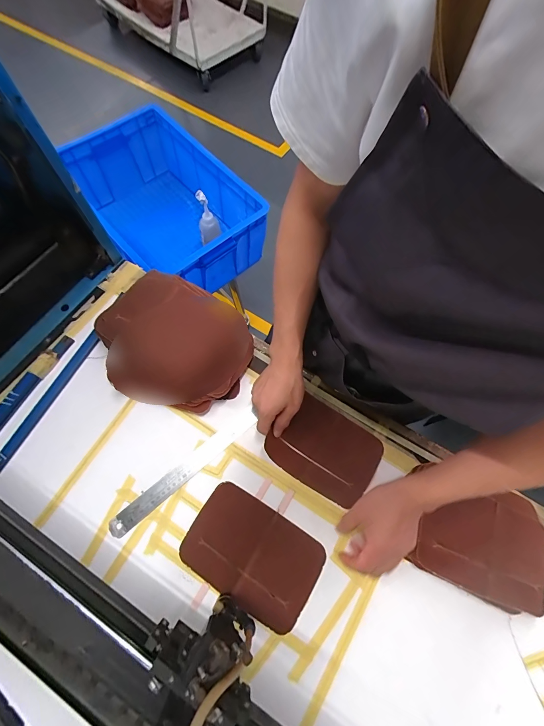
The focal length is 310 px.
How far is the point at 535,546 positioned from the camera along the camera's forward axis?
46.6 centimetres

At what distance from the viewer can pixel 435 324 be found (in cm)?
28.1

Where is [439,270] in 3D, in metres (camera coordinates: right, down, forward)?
(0.134, -0.074, 0.245)

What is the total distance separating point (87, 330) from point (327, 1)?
551 mm

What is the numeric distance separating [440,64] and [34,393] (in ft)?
2.093

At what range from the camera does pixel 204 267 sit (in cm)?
76.0

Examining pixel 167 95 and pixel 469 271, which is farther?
pixel 167 95

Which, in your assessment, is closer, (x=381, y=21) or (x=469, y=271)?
(x=381, y=21)

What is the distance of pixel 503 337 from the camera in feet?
0.823

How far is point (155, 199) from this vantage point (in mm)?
988

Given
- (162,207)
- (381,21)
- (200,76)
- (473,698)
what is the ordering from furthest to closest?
(200,76), (162,207), (473,698), (381,21)

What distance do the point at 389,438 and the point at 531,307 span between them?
35.5 centimetres

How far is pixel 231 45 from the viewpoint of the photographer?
188.7cm

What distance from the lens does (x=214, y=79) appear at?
6.112 feet

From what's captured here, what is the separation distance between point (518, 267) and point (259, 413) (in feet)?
1.171

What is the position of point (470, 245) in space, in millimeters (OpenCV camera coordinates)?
(139, -82, 214)

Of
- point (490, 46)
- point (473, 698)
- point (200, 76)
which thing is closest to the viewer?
point (490, 46)

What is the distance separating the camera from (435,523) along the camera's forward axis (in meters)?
0.468

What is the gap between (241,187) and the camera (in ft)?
2.667

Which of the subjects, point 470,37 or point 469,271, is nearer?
point 470,37

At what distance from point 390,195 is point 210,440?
17.00 inches

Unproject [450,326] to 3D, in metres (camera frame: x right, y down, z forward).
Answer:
(0.160, -0.032, 0.274)

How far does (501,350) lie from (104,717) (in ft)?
1.687
